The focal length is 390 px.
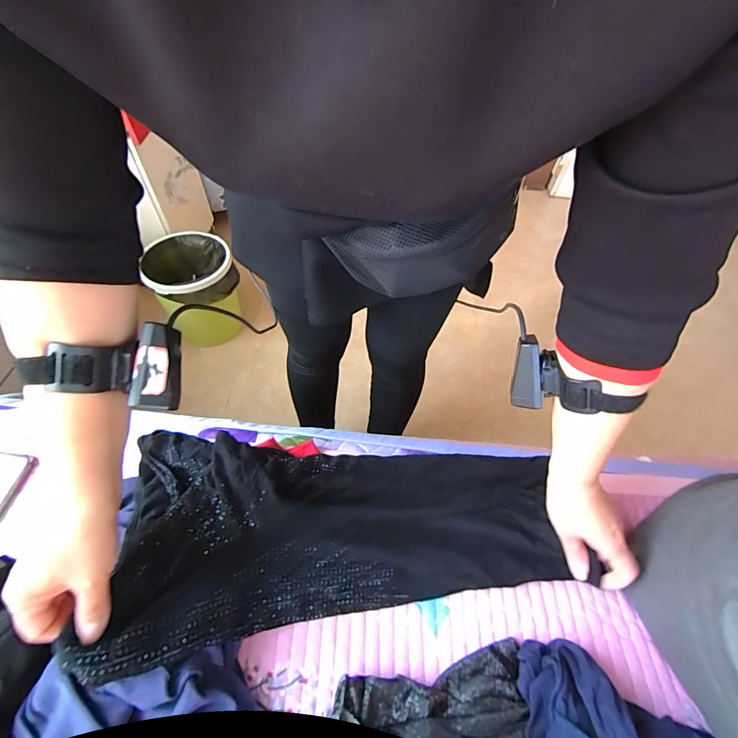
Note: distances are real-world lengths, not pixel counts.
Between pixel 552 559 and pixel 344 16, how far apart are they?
50.1 cm

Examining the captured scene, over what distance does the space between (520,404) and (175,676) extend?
39.0 centimetres

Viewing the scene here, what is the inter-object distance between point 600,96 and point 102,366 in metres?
0.338

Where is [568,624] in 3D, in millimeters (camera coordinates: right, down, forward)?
(214, 273, 414)

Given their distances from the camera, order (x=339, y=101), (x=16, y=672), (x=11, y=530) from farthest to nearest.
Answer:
1. (x=11, y=530)
2. (x=16, y=672)
3. (x=339, y=101)

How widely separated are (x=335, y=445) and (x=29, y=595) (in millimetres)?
322

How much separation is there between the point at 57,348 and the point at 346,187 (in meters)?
0.227

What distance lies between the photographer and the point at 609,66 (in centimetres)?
14.4

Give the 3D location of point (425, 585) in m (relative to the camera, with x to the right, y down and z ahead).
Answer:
(0.061, 0.235, 0.421)

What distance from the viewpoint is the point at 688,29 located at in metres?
0.125

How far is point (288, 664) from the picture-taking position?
38.3 centimetres

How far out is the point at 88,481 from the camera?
0.281 m

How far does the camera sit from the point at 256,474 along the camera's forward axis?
1.447ft

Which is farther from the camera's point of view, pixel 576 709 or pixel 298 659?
pixel 298 659

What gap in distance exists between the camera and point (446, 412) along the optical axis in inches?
44.60

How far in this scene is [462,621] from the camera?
411 millimetres

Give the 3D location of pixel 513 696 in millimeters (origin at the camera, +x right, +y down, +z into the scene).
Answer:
(134, 304, 360)

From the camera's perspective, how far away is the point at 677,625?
36.4 centimetres

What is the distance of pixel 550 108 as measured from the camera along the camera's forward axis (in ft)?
0.543

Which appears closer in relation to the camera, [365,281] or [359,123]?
[359,123]

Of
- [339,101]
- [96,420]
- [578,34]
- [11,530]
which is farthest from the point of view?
[11,530]

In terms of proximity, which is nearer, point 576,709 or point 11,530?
point 576,709

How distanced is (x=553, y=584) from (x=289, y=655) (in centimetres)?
29.4
